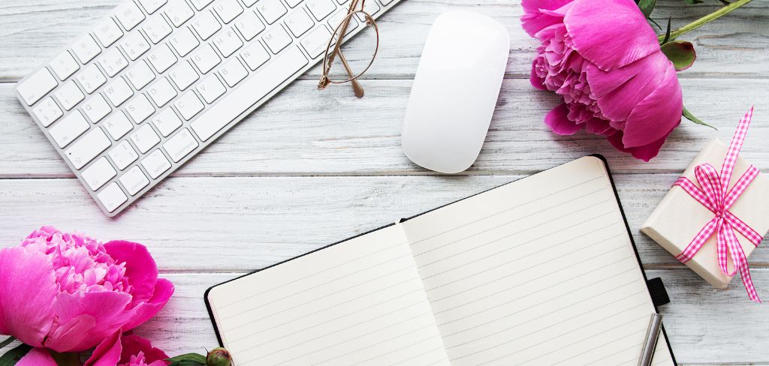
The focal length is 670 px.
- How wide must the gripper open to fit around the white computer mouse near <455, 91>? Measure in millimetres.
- 58mm.
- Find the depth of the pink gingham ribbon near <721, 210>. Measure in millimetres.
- 471mm.
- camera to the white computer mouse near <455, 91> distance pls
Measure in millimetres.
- 451mm.
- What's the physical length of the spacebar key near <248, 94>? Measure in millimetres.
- 94mm.
